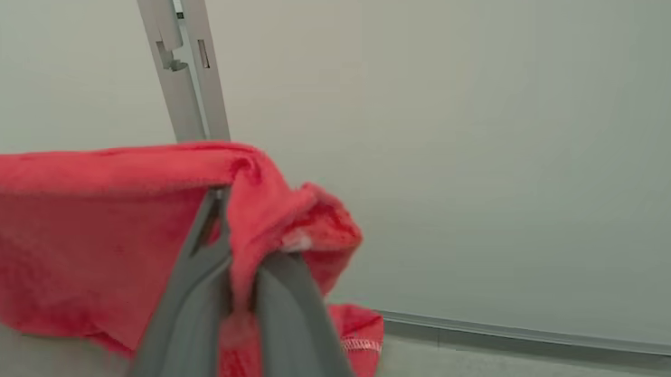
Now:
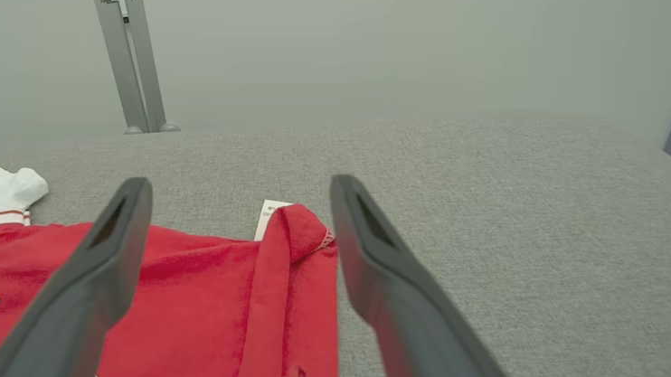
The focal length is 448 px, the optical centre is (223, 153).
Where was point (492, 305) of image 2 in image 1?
out of view
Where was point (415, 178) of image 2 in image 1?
out of view
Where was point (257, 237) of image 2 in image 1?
out of view
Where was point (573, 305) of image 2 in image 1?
out of view
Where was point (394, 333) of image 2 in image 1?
on the gripper
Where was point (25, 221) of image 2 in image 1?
out of view
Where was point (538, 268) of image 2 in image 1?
out of view
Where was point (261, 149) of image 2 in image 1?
out of view
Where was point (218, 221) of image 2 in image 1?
out of view
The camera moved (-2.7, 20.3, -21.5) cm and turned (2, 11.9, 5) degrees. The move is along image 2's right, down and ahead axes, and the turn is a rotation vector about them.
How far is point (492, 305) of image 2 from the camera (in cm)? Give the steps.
Same point in image 1: out of view, so can't triangulate
Estimated depth: about 24.5 cm
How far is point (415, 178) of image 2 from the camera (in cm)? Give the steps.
Same point in image 1: out of view, so can't triangulate
Estimated depth: about 35.8 cm
